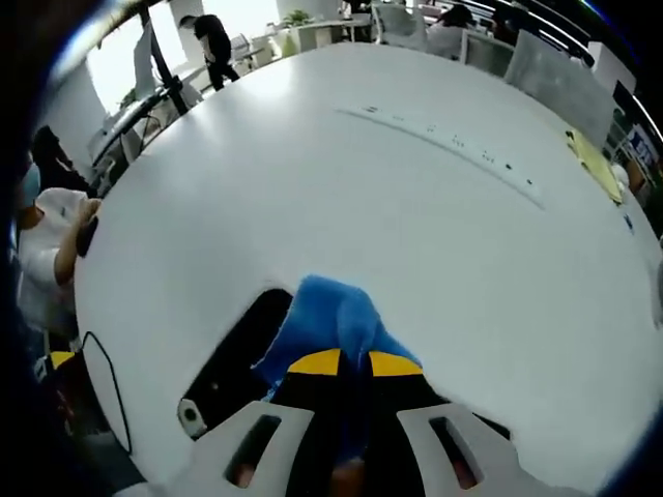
| point-to-point distance the blue cleaning cloth near (329, 323)–the white counter near (415, 207) | 12 cm |
| the blue cleaning cloth near (329, 323)-the white counter near (415, 207) closer to camera | The blue cleaning cloth |
| the surface at (255, 257) range from camera | 17 cm |
